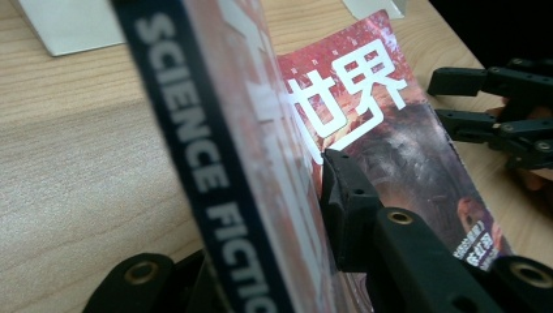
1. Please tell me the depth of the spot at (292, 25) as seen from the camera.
approximately 8.2 inches
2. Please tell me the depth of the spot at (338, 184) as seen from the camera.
approximately 3.3 inches
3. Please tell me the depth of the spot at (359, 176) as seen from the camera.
approximately 3.4 inches
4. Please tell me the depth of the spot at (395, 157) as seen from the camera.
approximately 4.7 inches
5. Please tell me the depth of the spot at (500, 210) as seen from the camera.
approximately 8.8 inches
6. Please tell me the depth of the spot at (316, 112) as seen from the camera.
approximately 4.3 inches
